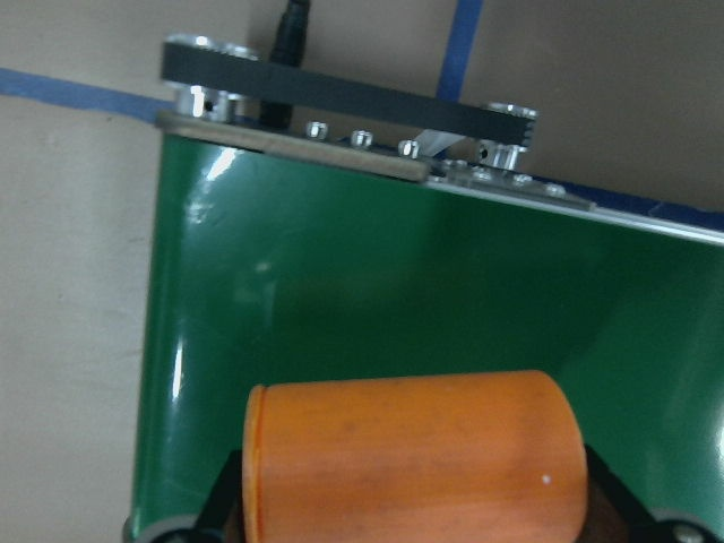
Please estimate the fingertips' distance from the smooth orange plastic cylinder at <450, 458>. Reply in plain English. The distance from the fingertips to the smooth orange plastic cylinder at <450, 458> is 0.040 m.
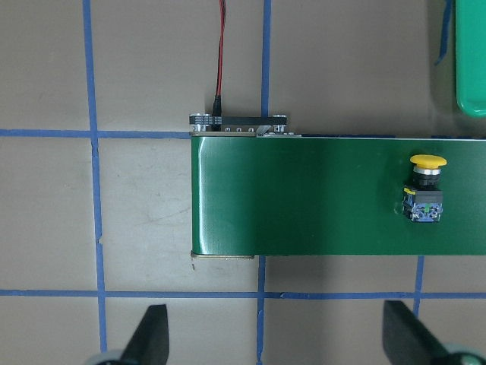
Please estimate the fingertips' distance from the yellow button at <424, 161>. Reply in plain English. The distance from the fingertips to the yellow button at <424, 161> is 0.343 m.
